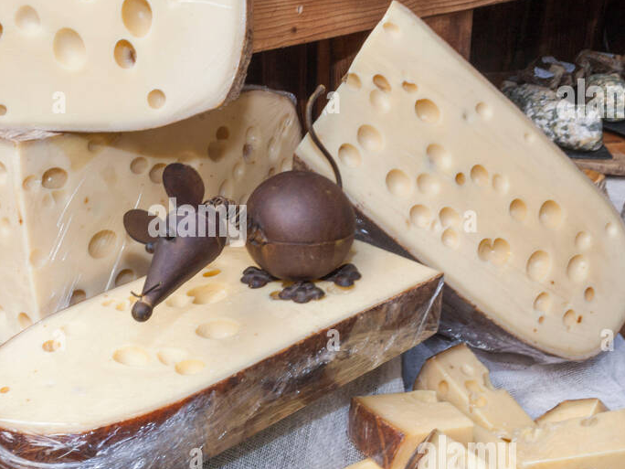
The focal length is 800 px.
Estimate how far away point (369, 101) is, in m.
0.70
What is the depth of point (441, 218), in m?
0.70
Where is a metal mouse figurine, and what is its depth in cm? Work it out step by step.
Pixel: (273, 231)
Edge pixels: (131, 236), (352, 217)
Apparent size = √((352 − 131)² + (236 − 217)²) = 222 px
Real size ≈ 16.5 cm
Depth = focal length × real size ÷ apparent size = 800 × 16.5 ÷ 222 = 59.5 cm
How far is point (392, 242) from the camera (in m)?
0.69
